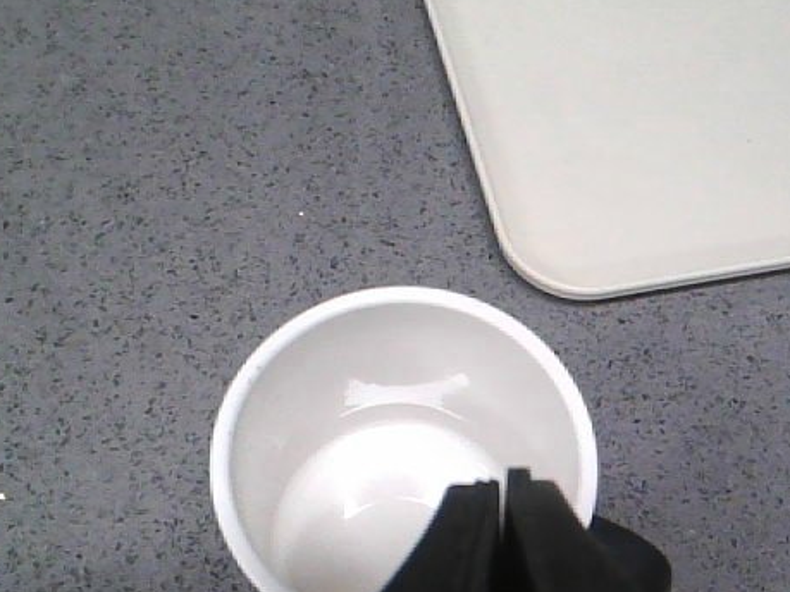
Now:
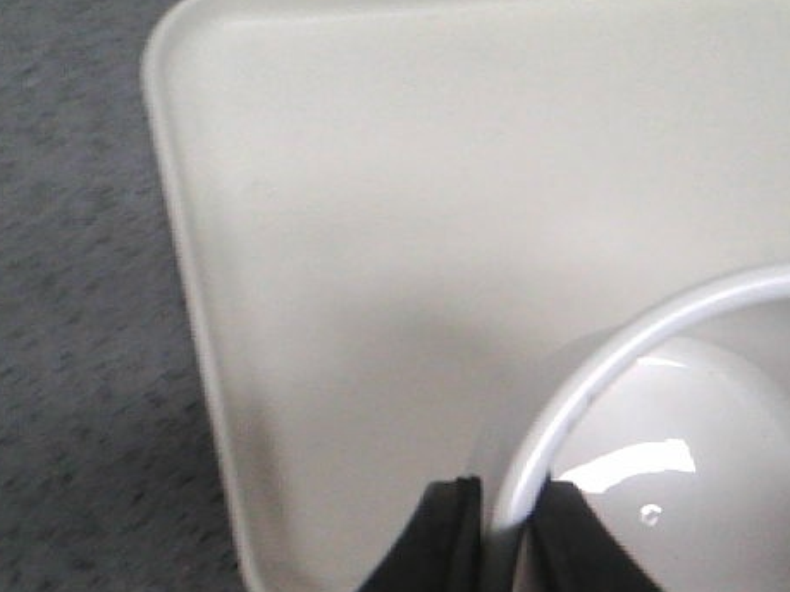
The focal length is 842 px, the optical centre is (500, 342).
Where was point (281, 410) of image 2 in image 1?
[516, 167]
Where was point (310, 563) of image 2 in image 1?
[541, 259]
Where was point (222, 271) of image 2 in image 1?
[474, 84]
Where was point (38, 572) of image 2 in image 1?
[356, 245]
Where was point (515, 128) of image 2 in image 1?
[682, 10]
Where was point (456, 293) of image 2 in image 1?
[643, 106]
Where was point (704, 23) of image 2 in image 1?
out of view
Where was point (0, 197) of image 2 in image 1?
[334, 41]
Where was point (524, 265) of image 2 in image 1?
[695, 92]
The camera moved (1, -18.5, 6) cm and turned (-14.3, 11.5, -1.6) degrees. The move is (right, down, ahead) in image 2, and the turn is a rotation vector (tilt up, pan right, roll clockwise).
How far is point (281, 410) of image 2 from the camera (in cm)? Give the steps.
In image 1: (516, 167)
Lens distortion: small
Corrected for the turn = (516, 167) rotated by (14.3, -11.5, 1.6) degrees = (347, -77)
Disparity in y = -77 - 410 = -487 px
Pixels from centre = -77 - 342 = -419 px
Depth = (focal length * move down - pixels from centre * move ahead) / disparity = (842 * (-18.5) - (-419) * 6) / (-487) = (-15577 - (-2514)) / (-487) = -13063 / (-487) = 26.8 cm
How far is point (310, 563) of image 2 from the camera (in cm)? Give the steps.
In image 1: (541, 259)
Lens distortion: small
Corrected for the turn = (541, 259) rotated by (14.3, -11.5, 1.6) degrees = (373, 33)
Disparity in y = 33 - 563 = -530 px
Pixels from centre = 33 - 342 = -309 px
Depth = (focal length * move down - pixels from centre * move ahead) / disparity = (842 * (-18.5) - (-309) * 6) / (-530) = (-15577 - (-1854)) / (-530) = -13723 / (-530) = 25.9 cm
